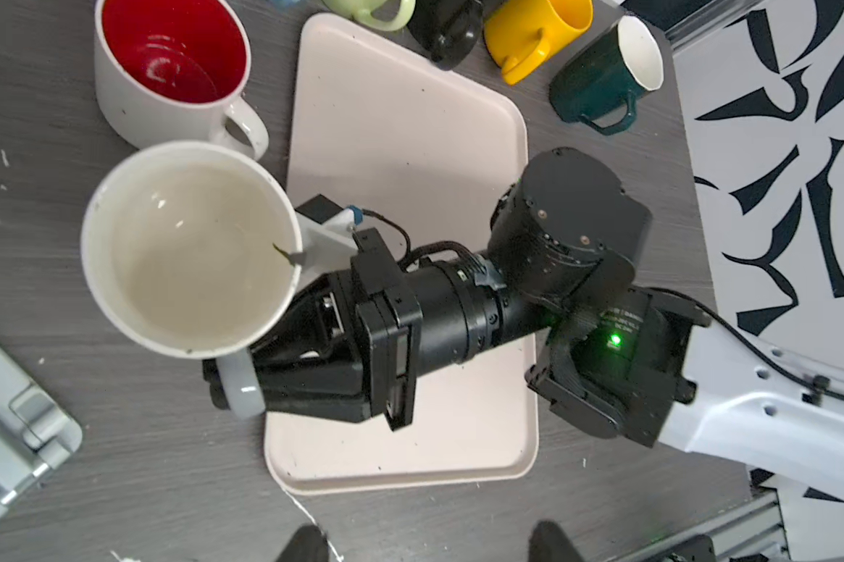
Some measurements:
Prompt: Would a sideways shift to the camera's right take the gripper away from or toward the white ceramic mug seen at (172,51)?
Response: Away from

Prompt: Splitting the photo into two halves along a vertical line through the gripper, is the white ceramic mug found in the left or right part?
Response: Left

